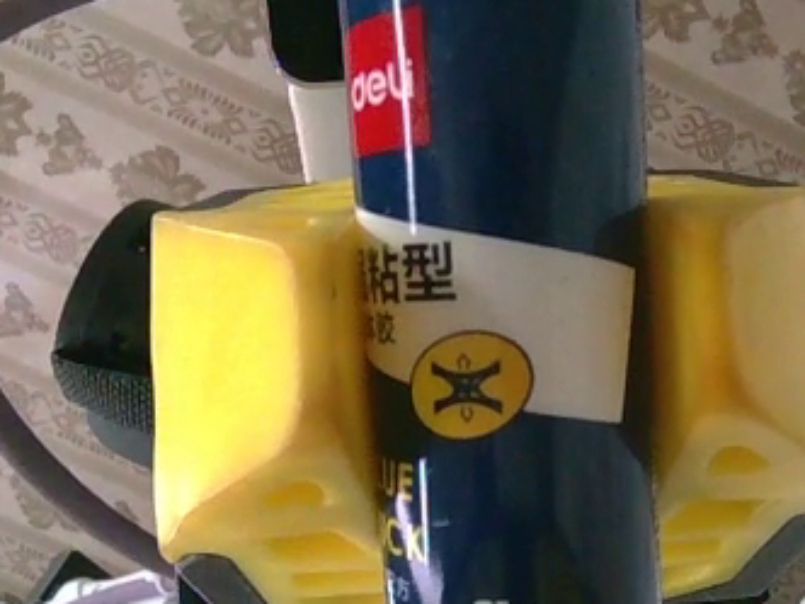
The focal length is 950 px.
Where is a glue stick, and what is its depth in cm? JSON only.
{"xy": [491, 6], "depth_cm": 6.8}
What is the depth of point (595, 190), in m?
0.07
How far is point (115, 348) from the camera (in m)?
0.21
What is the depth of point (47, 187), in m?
0.70
